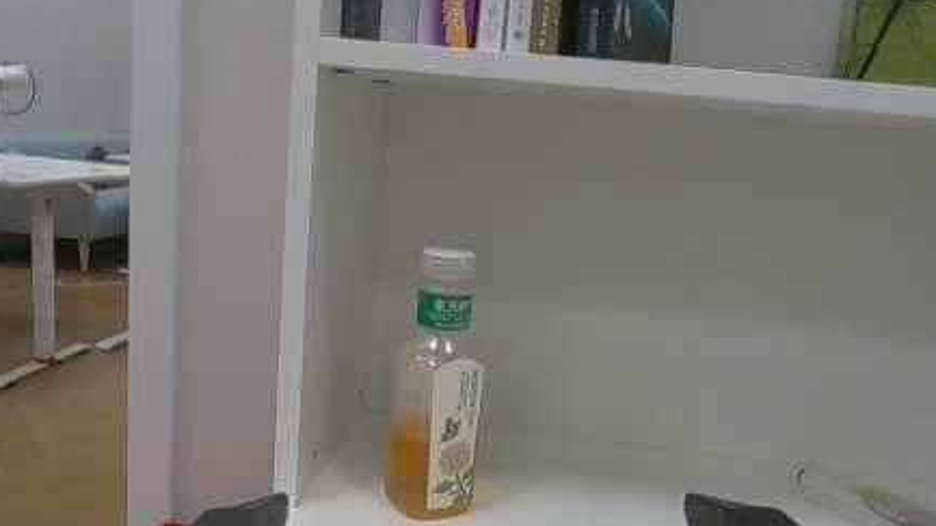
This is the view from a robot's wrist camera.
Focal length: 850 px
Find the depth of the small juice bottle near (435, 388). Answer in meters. It's roughly 0.62 m from the lens.
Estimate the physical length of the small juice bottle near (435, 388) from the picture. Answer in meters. About 0.21 m.
